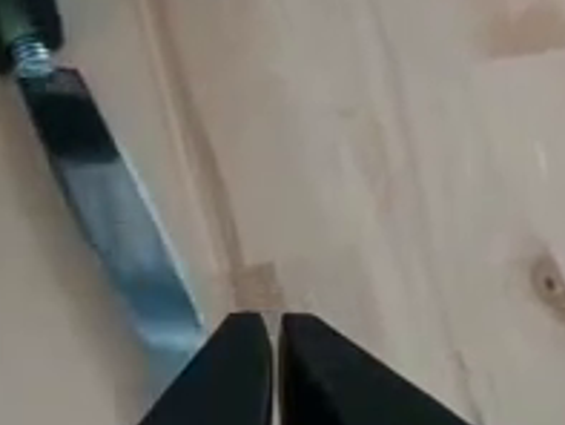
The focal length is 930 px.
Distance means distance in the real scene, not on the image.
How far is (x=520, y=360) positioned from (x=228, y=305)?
66 mm

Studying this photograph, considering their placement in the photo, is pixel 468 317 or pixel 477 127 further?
pixel 477 127

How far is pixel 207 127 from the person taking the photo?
243 mm

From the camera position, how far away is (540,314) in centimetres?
21.9

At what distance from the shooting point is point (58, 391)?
0.203 metres

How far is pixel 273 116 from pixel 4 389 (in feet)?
0.318

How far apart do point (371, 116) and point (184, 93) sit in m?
0.049

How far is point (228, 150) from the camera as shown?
0.239 metres

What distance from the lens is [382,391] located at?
86mm

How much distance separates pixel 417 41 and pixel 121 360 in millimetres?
121

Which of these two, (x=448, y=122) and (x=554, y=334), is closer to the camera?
(x=554, y=334)

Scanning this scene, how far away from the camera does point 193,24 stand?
26.2cm

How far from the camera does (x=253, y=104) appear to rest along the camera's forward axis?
0.248 meters

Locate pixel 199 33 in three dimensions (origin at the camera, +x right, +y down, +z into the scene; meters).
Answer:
(-0.024, -0.050, 0.260)

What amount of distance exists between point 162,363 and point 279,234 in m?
0.043

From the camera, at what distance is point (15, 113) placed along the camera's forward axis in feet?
0.795

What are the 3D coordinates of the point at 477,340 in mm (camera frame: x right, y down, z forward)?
(43, 28, 215)

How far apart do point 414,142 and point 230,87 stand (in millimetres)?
50

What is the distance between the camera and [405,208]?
0.233m

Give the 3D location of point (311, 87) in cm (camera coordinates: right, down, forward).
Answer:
(0.7, -3.3, 25.2)

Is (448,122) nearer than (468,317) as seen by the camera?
No
